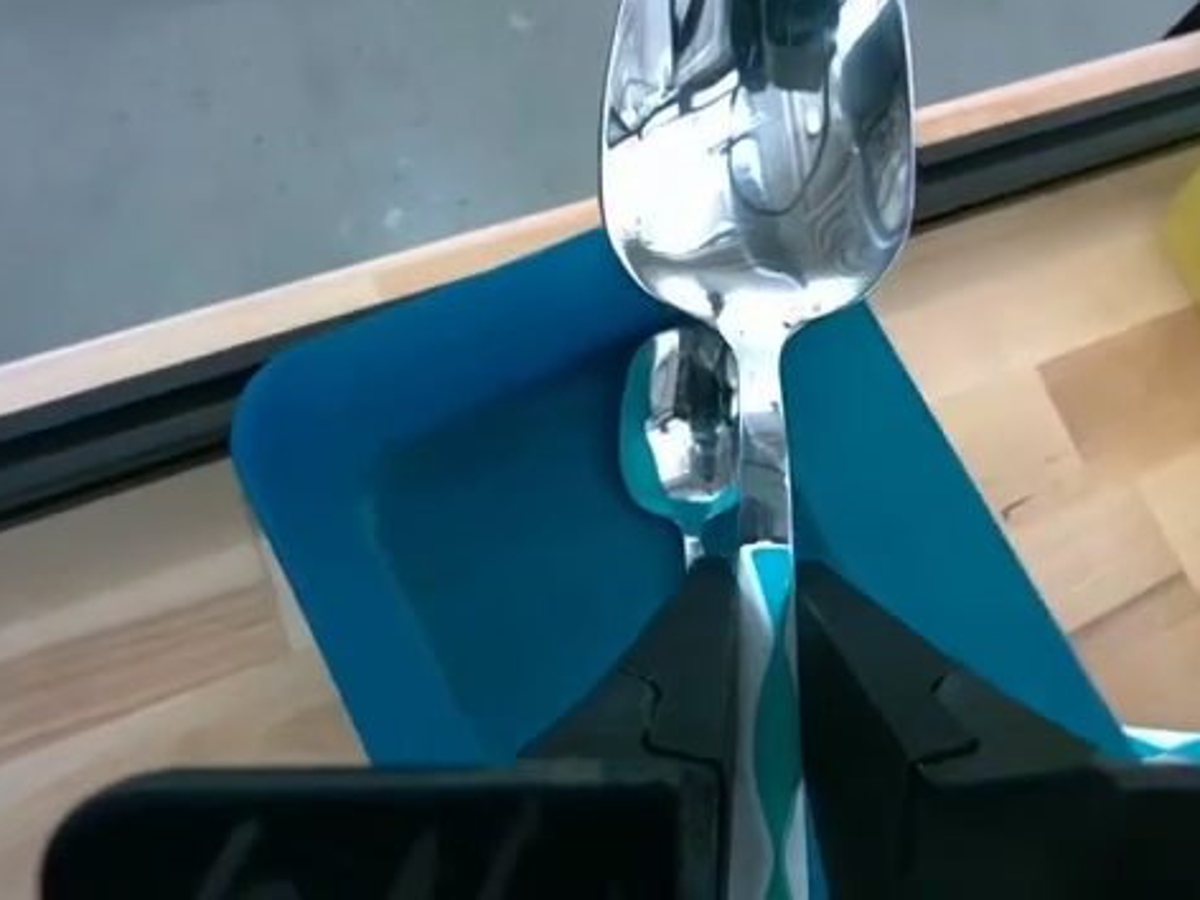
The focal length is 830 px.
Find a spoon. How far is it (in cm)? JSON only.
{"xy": [675, 438], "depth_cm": 20.6}
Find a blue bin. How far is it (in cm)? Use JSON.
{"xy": [484, 568], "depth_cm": 20.8}
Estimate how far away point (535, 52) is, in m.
1.21
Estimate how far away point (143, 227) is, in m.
1.05
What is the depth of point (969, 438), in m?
0.24
